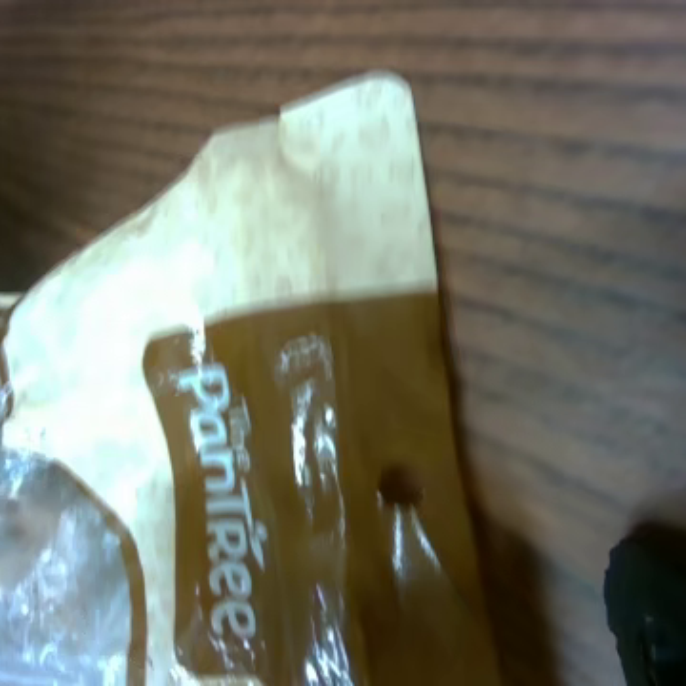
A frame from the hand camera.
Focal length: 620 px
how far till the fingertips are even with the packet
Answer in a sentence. The axial distance from the jaws to the packet is 4.1 cm.
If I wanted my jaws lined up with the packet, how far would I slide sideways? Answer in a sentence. With respect to the gripper tips, the lateral displacement of the packet is 3.0 cm to the left.
